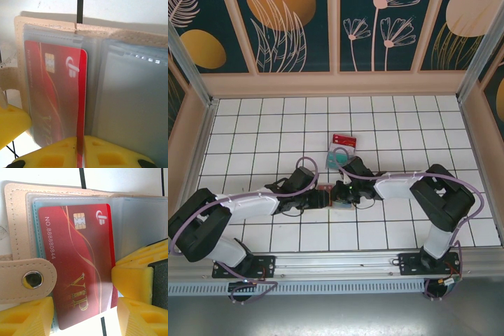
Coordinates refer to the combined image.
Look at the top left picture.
> sideways + vertical offset from gripper axis to the red glossy plastic VIP card @ (54, 96)
left: 1.6 cm, then up: 2.4 cm
> Tell me the distance from the viewpoint to the red glossy plastic VIP card @ (54, 96).
about 9.6 cm
